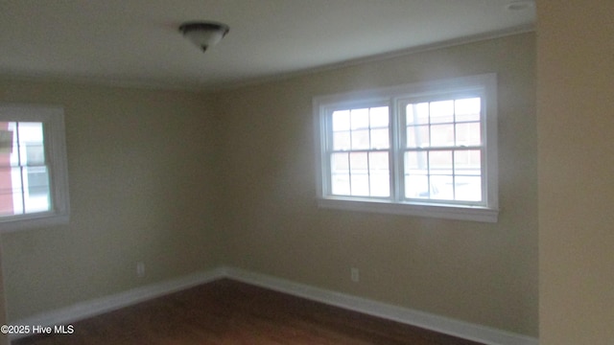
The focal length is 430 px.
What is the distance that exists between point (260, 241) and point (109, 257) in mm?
1684

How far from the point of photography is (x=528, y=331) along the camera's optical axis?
10.7 feet

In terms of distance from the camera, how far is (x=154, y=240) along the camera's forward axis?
5.06m

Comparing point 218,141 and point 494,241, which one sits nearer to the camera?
point 494,241

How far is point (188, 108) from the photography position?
534 centimetres

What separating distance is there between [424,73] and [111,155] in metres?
3.37

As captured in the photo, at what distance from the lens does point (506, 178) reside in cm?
329

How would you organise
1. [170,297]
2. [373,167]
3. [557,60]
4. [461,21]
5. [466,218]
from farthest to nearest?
[170,297] → [373,167] → [466,218] → [461,21] → [557,60]

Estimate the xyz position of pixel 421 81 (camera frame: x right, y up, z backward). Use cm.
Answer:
(98, 78, -367)

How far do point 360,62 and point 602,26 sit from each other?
285cm

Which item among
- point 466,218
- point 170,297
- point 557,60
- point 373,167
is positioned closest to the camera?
point 557,60

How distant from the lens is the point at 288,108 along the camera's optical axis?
4785mm

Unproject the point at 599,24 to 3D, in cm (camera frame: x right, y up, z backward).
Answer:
(91, 46, -134)

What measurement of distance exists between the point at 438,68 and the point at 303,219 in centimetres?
215

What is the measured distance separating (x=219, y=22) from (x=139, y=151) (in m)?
2.70

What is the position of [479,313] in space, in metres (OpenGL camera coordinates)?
(1.41, -1.16, -3.51)

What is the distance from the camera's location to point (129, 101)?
15.8 ft

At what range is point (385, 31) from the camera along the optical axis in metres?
3.05

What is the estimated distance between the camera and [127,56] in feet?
11.6

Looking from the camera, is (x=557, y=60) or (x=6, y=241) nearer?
(x=557, y=60)

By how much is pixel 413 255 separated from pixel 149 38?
2811mm

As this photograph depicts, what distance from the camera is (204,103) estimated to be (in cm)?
550

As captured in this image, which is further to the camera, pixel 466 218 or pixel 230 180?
pixel 230 180
